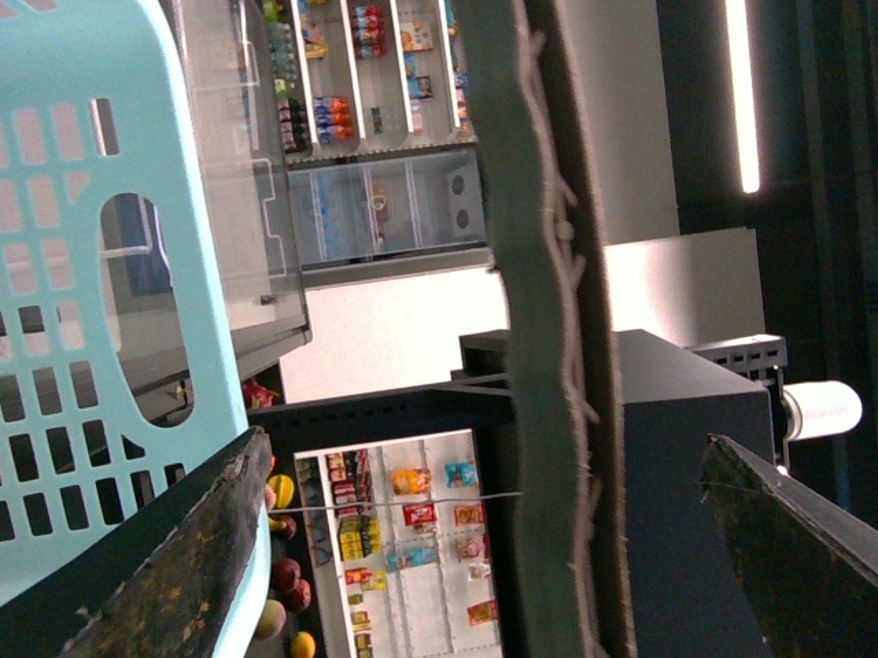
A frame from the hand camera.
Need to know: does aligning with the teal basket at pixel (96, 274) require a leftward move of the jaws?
Yes.

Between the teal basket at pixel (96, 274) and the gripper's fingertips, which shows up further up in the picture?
The teal basket at pixel (96, 274).

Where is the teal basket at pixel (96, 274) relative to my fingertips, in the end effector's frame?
Left: 0.161 m / down: 0.028 m / forward: 0.146 m.

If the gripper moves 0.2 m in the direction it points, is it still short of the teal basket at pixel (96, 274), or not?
No.

